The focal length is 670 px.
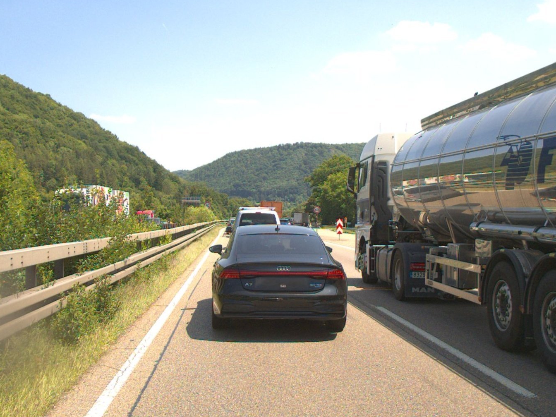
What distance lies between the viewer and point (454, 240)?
43.4ft

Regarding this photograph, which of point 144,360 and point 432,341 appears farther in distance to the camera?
point 432,341

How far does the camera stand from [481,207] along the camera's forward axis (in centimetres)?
973

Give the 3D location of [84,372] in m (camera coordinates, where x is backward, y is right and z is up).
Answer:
(-6.28, -1.85, -1.50)

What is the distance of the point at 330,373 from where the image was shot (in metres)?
6.52

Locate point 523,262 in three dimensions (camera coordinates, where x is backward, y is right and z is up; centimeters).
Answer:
(-783, 283, -59)

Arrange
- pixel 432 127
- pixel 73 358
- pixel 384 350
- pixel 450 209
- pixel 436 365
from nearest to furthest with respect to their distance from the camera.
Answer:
pixel 73 358 → pixel 436 365 → pixel 384 350 → pixel 450 209 → pixel 432 127

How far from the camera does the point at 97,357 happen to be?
6.95 m

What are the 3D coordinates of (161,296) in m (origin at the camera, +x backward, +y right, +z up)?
(-12.63, -2.23, -1.60)

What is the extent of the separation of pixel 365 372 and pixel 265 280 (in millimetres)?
2057

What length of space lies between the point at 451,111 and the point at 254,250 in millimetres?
5967

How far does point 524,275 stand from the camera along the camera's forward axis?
7.74m

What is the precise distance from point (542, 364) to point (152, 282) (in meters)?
8.00

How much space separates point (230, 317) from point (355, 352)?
179 centimetres

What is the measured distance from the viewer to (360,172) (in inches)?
688

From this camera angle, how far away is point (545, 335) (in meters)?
7.28

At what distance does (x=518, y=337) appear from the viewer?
7853 mm

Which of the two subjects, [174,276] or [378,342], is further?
[174,276]

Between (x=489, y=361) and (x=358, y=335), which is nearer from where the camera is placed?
(x=489, y=361)

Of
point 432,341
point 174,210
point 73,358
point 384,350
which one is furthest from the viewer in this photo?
point 174,210

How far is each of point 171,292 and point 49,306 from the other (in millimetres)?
6380

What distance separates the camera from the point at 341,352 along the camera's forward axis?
767 cm

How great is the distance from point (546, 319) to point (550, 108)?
2307 mm
